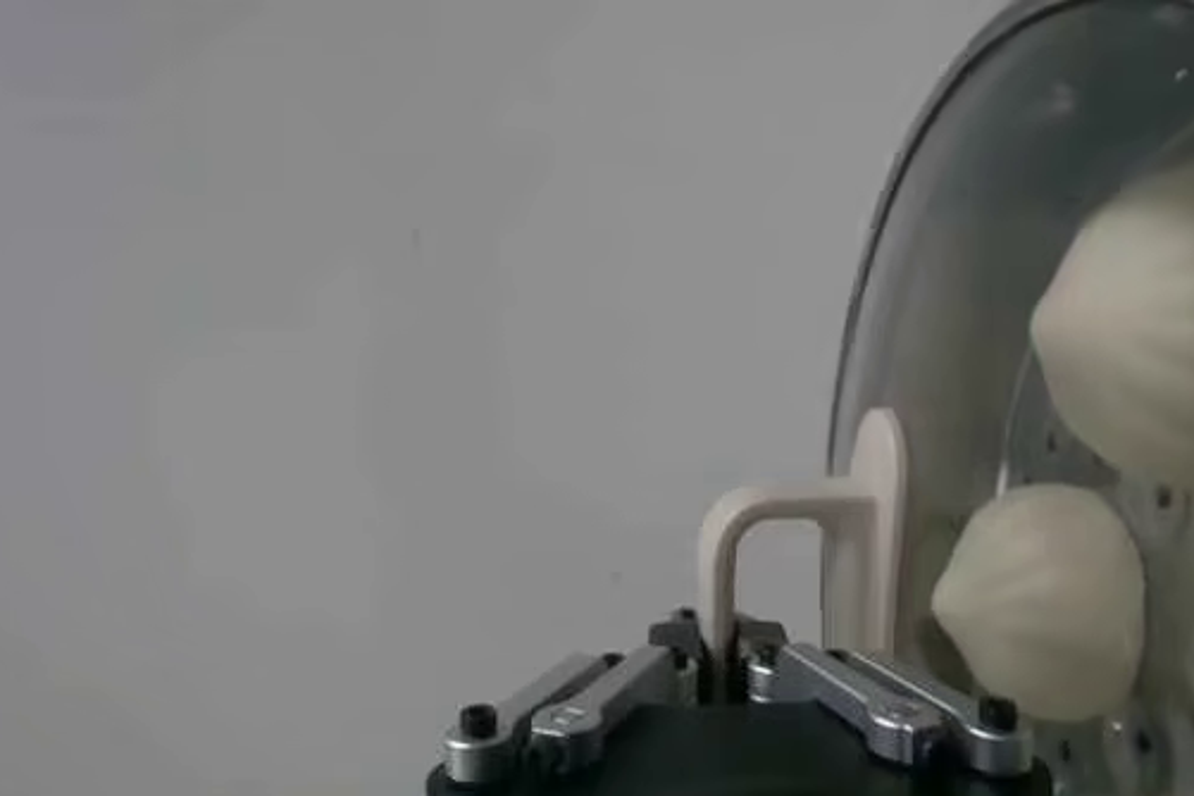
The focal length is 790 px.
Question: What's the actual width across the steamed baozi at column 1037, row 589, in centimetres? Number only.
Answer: 6.2

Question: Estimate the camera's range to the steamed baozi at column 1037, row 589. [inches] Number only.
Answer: 9.2

